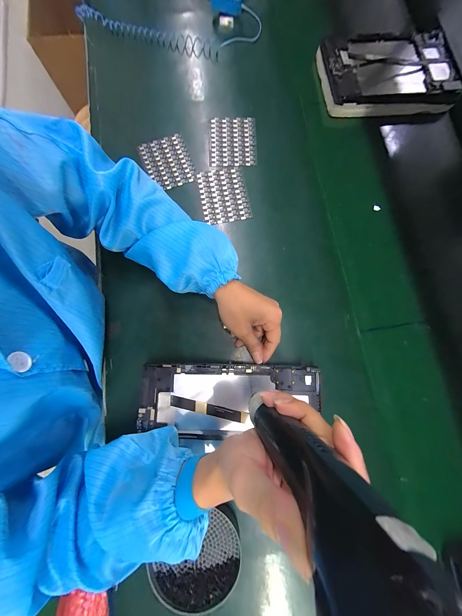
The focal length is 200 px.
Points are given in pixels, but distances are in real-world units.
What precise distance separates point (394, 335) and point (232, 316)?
268mm

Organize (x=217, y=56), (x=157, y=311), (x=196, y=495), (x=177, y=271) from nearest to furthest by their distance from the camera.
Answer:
(x=196, y=495)
(x=177, y=271)
(x=157, y=311)
(x=217, y=56)

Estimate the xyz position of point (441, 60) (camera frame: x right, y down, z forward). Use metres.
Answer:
(0.404, -0.474, 0.383)

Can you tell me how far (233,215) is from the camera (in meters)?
0.332

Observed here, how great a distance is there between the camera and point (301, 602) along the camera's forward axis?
0.495 meters

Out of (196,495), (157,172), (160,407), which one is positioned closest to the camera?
(196,495)

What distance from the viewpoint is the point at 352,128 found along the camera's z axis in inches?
15.57

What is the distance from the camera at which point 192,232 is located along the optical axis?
243mm

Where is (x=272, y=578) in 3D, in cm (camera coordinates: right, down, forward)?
(11.1, 71.7, 53.1)

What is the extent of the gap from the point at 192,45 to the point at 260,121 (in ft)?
0.588

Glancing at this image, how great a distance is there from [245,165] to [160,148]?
0.152 metres

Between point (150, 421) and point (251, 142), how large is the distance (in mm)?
469

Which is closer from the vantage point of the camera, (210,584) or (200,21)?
(210,584)

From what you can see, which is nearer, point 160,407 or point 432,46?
point 160,407

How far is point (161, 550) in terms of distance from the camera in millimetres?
161

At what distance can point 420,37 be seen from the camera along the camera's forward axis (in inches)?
15.30

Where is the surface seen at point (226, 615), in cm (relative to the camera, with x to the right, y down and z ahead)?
(-0.5, 38.0, 24.7)

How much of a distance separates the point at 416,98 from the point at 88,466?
749 mm

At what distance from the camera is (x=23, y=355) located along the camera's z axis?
7.53 inches

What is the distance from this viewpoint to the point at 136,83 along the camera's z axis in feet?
1.395

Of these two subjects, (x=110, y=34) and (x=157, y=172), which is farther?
(x=110, y=34)

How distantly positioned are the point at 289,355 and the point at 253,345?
7.2 cm

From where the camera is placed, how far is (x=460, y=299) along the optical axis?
57.1 centimetres
